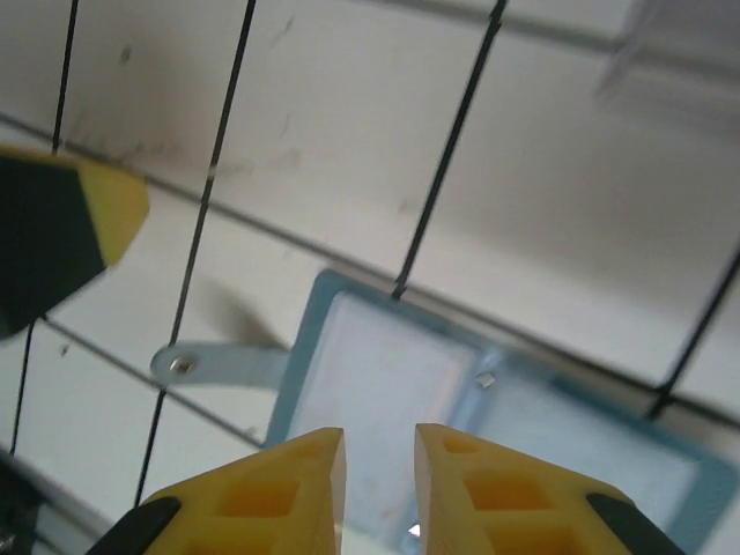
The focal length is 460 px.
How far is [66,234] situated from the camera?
0.142m

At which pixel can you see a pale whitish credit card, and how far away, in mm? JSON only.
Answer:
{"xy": [377, 377], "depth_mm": 187}

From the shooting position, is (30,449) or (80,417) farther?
(30,449)

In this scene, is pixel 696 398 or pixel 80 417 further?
pixel 80 417

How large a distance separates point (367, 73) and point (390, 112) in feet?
0.059

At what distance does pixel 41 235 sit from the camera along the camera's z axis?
0.136m

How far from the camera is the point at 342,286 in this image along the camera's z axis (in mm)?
189

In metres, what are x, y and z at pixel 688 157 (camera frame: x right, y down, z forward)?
(0.101, -0.039, 0.143)

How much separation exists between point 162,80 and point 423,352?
17.0 centimetres

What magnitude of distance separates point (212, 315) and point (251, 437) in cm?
6.2

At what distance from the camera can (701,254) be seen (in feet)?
0.476

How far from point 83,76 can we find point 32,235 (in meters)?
0.132

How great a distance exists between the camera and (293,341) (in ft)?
0.666

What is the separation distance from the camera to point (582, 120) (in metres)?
0.152

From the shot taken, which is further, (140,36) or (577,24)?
(140,36)

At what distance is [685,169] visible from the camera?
0.143 metres

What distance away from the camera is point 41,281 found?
13.9 centimetres

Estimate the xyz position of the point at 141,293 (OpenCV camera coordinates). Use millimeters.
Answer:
(-116, 5, 231)
